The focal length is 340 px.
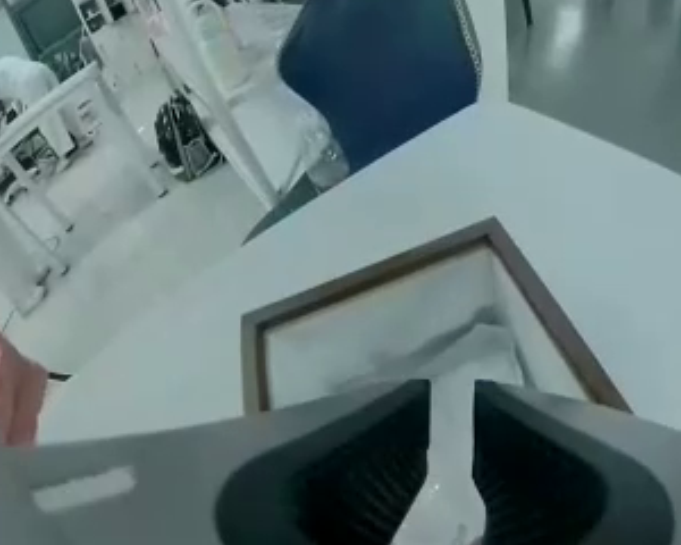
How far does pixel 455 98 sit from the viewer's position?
54.0 cm

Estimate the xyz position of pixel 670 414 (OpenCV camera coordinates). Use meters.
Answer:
(0.174, 0.091, 0.131)

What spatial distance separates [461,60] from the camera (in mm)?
498

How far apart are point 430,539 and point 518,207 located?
234 mm

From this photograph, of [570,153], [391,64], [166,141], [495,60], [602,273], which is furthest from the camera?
[166,141]

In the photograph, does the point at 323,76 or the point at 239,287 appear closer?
the point at 239,287

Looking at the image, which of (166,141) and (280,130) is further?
(166,141)

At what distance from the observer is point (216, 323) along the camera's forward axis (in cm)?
29.8

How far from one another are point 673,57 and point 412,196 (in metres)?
1.789

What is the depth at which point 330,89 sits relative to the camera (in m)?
0.647

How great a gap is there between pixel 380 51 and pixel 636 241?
0.554 metres

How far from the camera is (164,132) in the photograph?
69.39 inches

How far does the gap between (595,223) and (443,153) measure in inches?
6.38

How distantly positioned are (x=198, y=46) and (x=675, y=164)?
4.357 ft

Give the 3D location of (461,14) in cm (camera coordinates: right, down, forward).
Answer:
(18.1, -44.2, 46.5)

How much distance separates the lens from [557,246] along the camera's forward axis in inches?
8.42

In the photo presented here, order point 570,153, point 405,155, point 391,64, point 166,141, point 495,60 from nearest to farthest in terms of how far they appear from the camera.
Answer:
1. point 570,153
2. point 405,155
3. point 391,64
4. point 495,60
5. point 166,141

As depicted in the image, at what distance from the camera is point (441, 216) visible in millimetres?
270

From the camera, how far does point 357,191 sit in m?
0.324

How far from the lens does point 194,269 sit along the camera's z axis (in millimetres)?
1520

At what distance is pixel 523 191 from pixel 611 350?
14.8 centimetres

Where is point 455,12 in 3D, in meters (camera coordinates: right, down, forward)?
(0.167, -0.440, 0.461)

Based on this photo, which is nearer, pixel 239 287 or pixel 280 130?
pixel 239 287
